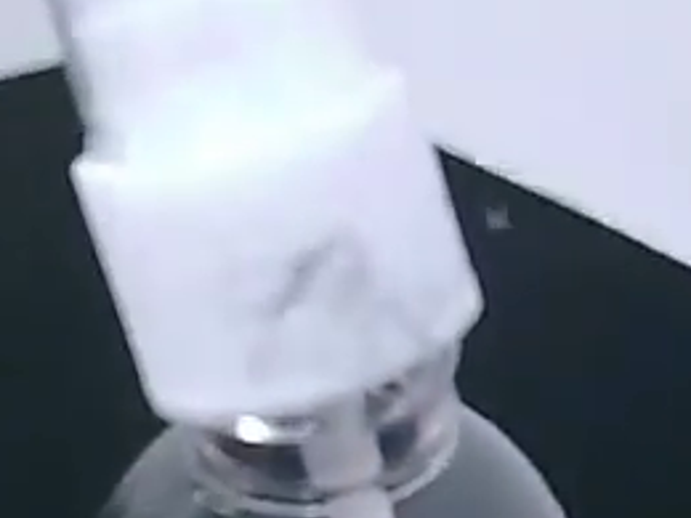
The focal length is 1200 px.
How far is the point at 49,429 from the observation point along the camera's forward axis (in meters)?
0.270

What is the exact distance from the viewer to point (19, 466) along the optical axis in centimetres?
26.0

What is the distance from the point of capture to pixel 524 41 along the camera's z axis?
0.428 meters

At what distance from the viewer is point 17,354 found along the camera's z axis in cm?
29.2

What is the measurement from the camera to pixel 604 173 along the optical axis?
1.393ft

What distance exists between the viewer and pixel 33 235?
0.341 m

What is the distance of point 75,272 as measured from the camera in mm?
328
